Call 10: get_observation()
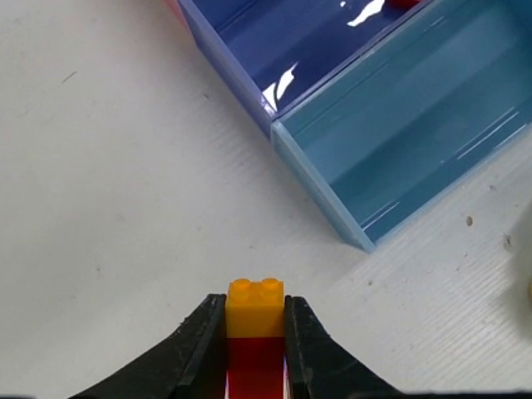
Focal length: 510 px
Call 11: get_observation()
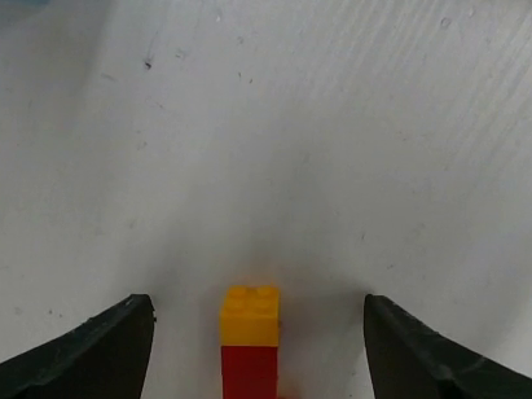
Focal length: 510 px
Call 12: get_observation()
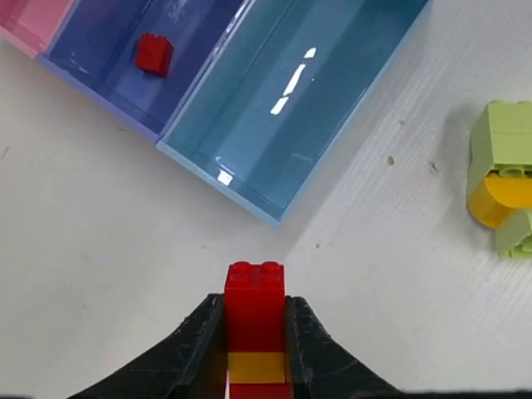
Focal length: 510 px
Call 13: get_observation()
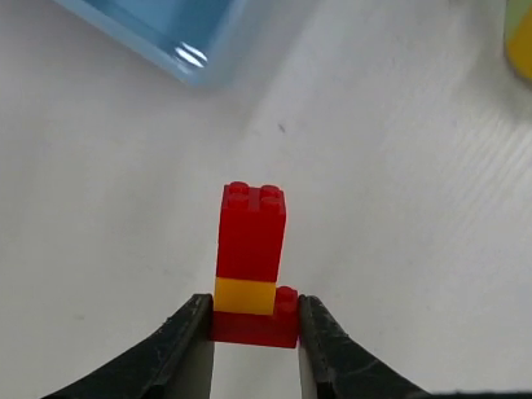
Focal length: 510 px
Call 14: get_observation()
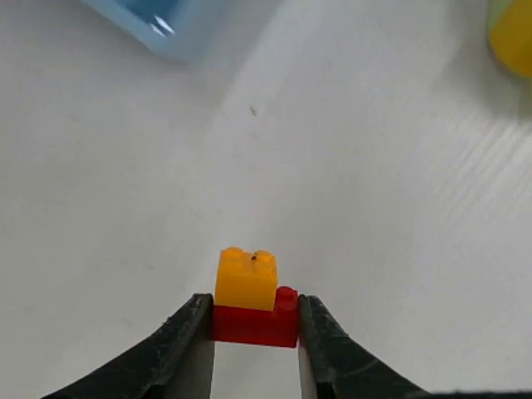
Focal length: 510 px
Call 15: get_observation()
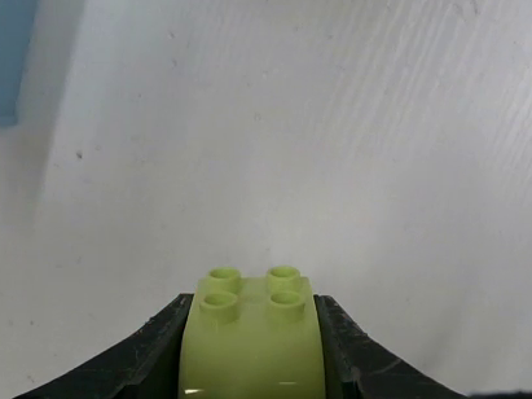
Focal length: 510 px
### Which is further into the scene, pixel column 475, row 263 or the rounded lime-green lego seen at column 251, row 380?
pixel column 475, row 263

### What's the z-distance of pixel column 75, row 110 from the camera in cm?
20.2

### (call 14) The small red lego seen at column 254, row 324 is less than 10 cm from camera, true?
nope

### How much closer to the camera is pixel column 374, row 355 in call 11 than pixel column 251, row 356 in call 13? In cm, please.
11.8

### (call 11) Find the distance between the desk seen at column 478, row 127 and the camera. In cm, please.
13.2

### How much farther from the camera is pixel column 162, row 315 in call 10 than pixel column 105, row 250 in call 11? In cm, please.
15.2

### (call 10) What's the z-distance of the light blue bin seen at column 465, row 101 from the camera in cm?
30.3

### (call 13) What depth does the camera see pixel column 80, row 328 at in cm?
25.2

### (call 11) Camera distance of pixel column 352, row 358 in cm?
15.4

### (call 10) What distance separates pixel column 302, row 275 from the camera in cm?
30.2

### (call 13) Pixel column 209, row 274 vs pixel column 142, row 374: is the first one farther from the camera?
yep

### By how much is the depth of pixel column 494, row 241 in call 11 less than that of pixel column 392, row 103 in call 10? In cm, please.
16.3

